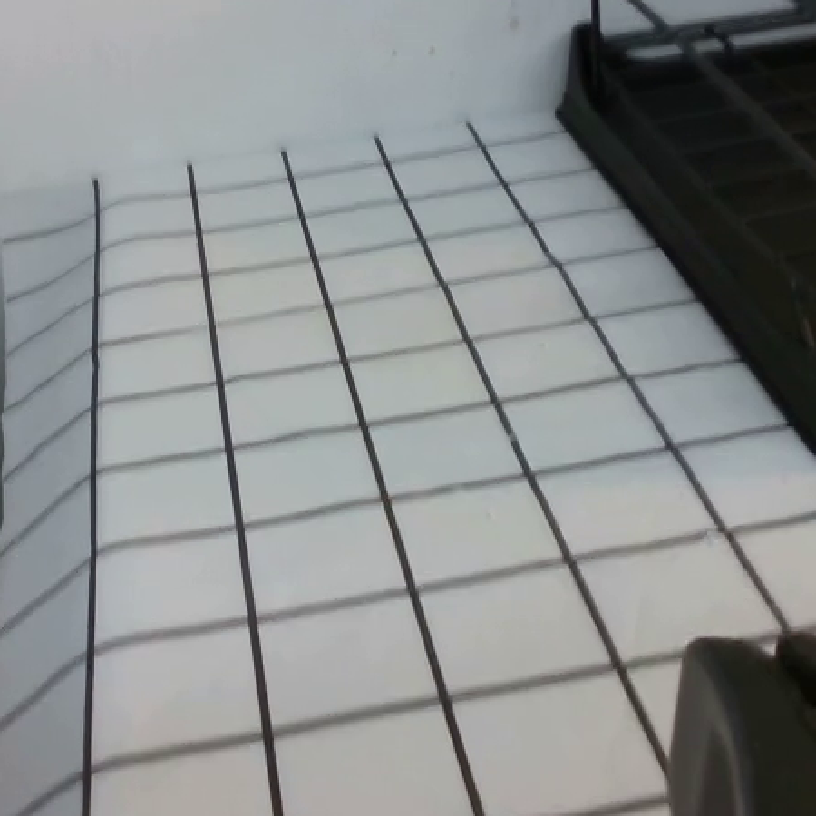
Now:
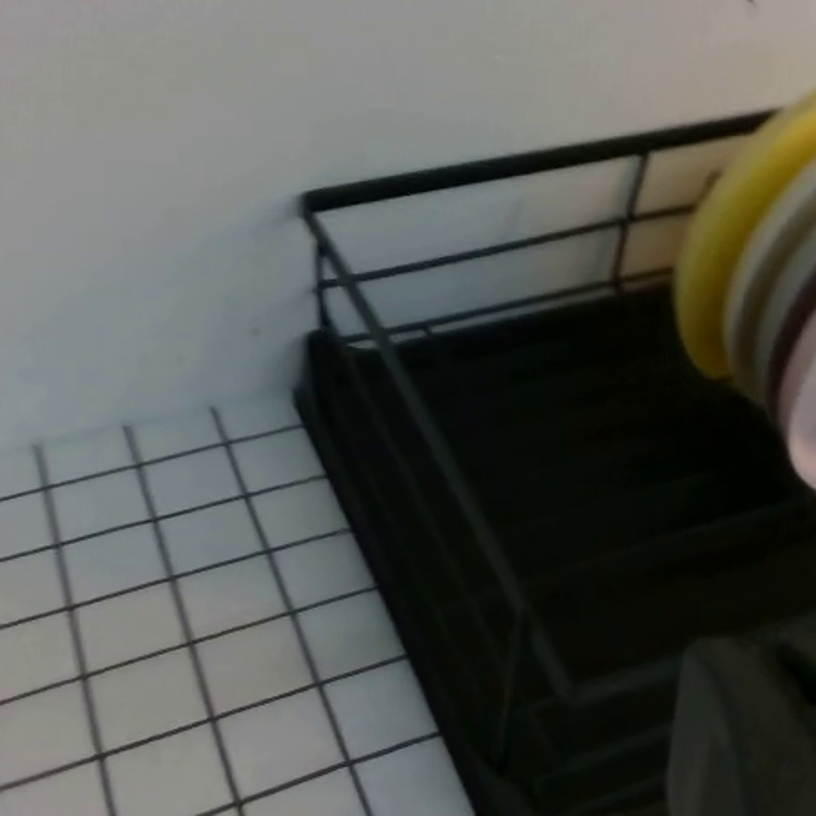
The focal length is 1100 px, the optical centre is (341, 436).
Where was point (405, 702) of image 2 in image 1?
[695, 335]
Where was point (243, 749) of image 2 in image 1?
[502, 364]
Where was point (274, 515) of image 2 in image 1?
[535, 197]
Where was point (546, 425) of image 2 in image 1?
out of view
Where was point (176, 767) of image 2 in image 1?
[427, 374]
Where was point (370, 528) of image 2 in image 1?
[648, 186]
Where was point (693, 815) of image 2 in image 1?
on the gripper
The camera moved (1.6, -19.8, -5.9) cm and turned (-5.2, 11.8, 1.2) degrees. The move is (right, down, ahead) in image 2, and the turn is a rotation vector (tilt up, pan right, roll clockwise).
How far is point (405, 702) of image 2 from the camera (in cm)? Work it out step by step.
Match in image 1: (695, 335)
Lens distortion: small
Corrected for the turn = (695, 335) rotated by (5.2, -11.8, -1.2) degrees = (457, 235)
Parallax in y = 235 - 702 = -467 px
Pixels from centre = 235 - 436 = -201 px
Depth = (focal length × move down - pixels from centre × move ahead) / parallax = (1100 × (-19.8) - (-201) × (-5.9)) / (-467) = (-21780 - 1185.9) / (-467) = -22965.9 / (-467) = 49.2 cm
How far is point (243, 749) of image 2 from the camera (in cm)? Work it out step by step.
Match in image 1: (502, 364)
Lens distortion: small
Corrected for the turn = (502, 364) rotated by (5.2, -11.8, -1.2) degrees = (272, 263)
Parallax in y = 263 - 749 = -486 px
Pixels from centre = 263 - 436 = -173 px
Depth = (focal length × move down - pixels from centre × move ahead) / parallax = (1100 × (-19.8) - (-173) × (-5.9)) / (-486) = (-21780 - 1020.7) / (-486) = -22800.7 / (-486) = 46.9 cm
